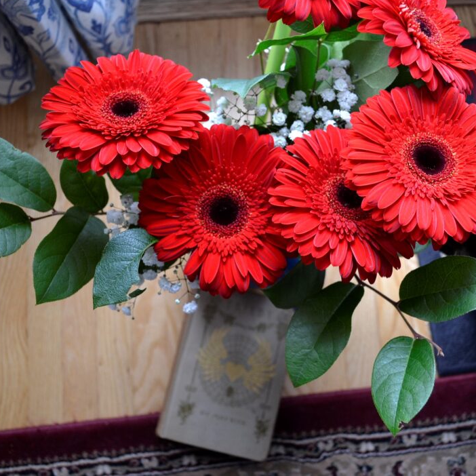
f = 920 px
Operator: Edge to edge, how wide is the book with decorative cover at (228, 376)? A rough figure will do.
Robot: About 5 in
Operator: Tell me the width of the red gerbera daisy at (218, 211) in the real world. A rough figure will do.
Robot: About 5 in
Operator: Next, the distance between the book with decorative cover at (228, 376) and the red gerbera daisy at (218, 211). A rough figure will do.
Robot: About 15 in
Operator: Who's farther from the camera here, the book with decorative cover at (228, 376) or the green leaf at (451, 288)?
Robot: The book with decorative cover
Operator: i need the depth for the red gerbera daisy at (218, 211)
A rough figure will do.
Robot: About 25 in
